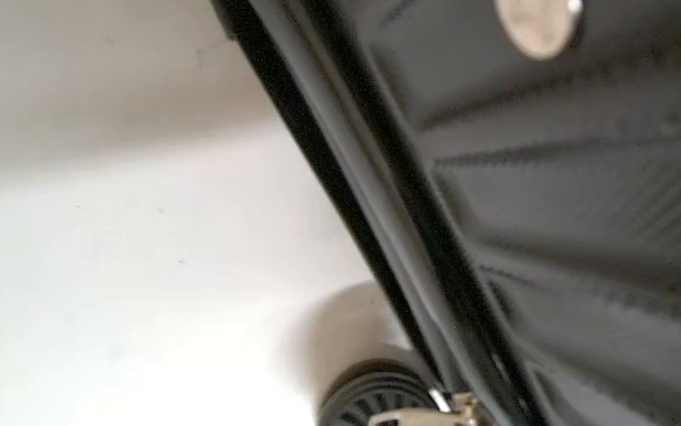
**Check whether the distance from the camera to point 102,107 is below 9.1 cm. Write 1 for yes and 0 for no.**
0

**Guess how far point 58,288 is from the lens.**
20.6 cm.

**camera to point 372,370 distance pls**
21.8 cm.

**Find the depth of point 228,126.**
20.8 cm.

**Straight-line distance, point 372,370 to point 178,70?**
13.5 cm.

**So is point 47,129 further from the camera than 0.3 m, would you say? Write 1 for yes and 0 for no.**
0

